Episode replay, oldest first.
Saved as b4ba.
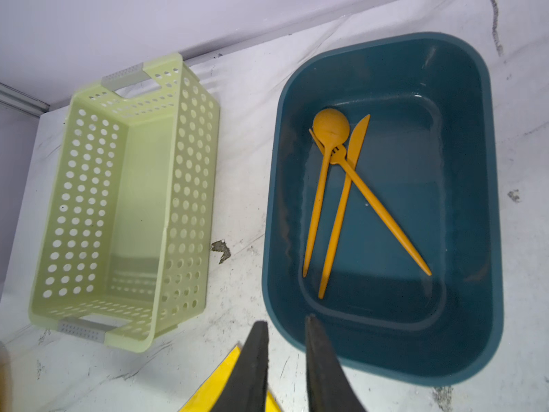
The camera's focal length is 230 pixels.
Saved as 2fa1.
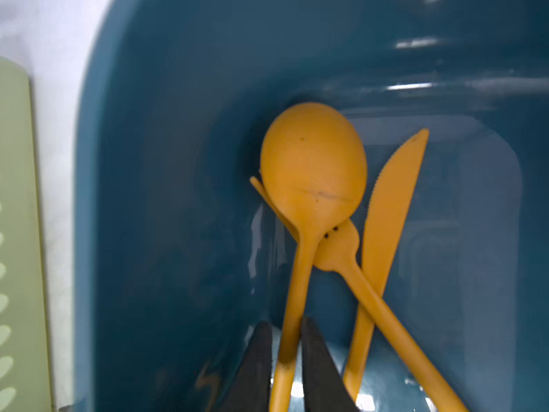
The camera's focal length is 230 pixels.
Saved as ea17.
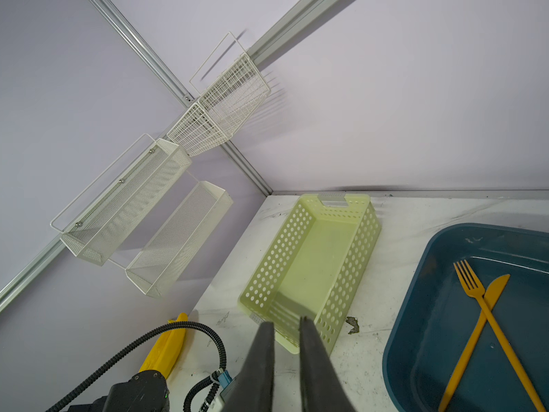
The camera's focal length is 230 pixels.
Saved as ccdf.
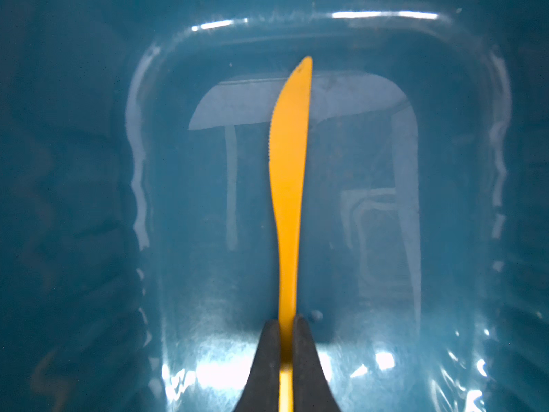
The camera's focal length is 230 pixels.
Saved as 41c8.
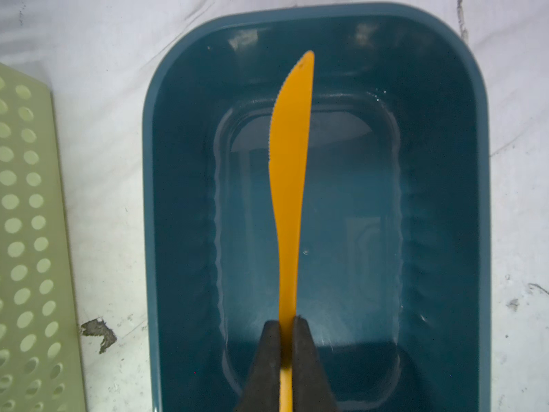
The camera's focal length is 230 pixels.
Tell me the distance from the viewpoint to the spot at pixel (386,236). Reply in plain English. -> About 16.5 centimetres.
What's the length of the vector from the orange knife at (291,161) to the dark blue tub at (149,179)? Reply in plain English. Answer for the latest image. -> Just about 7.7 centimetres.
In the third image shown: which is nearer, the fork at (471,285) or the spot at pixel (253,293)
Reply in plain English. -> The fork at (471,285) is closer to the camera.
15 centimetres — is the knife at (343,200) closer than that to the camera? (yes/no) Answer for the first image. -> no
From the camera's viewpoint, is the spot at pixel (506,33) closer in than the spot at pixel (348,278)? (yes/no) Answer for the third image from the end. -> yes
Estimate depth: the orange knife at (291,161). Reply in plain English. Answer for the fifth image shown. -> It's 8.1 centimetres away.
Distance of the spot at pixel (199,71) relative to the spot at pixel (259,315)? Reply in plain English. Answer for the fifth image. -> My estimate is 15.8 centimetres.
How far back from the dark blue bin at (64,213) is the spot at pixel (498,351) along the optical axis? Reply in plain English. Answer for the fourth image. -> 2.1 centimetres.
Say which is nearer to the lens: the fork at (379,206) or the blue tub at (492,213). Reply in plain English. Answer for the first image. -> The blue tub sits closer.
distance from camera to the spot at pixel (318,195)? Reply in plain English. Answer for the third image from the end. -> 55.3 centimetres.
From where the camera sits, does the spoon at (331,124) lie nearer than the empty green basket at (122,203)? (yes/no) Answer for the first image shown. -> yes
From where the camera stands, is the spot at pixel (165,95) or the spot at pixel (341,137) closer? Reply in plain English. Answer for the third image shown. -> The spot at pixel (341,137) is nearer the lens.
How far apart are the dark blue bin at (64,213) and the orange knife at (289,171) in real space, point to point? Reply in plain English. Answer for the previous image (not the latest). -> 6.7 centimetres or so.
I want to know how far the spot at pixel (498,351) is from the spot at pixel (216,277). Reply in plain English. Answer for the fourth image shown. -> Roughly 11.1 centimetres.
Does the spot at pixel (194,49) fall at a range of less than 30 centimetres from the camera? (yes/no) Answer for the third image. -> no
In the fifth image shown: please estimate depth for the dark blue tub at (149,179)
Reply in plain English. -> That's 11.8 centimetres.
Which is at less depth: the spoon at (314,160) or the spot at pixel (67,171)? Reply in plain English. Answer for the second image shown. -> The spoon at (314,160) is the nearer one.
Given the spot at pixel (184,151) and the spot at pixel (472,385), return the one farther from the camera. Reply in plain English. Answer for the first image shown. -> The spot at pixel (184,151) is the more distant one.
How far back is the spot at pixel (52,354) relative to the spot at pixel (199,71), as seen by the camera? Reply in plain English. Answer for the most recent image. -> Depth difference is 5.1 centimetres.
